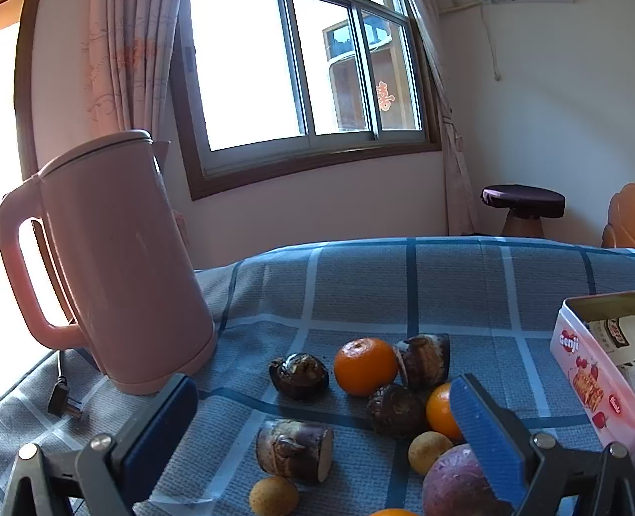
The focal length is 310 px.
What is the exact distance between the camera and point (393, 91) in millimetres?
1816

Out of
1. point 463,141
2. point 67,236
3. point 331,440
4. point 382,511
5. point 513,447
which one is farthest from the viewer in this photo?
point 463,141

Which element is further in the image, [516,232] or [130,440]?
[516,232]

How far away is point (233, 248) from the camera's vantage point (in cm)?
111.9

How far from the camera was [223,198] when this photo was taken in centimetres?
105.7

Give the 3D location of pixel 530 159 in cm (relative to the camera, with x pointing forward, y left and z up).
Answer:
(184.3, -162.6, 80.7)

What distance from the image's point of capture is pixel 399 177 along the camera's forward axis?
1.77 metres

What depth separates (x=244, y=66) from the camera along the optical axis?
109.9 centimetres

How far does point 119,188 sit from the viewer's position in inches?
8.10

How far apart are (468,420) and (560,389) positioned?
0.538 ft

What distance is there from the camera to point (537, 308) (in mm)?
242

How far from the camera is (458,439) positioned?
5.72 inches

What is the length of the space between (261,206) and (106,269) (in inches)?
38.92

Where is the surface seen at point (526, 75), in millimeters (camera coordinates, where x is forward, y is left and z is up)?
(1588, -1552, 1440)

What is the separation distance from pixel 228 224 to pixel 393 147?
1109mm

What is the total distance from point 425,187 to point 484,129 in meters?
0.81

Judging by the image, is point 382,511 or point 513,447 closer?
point 513,447
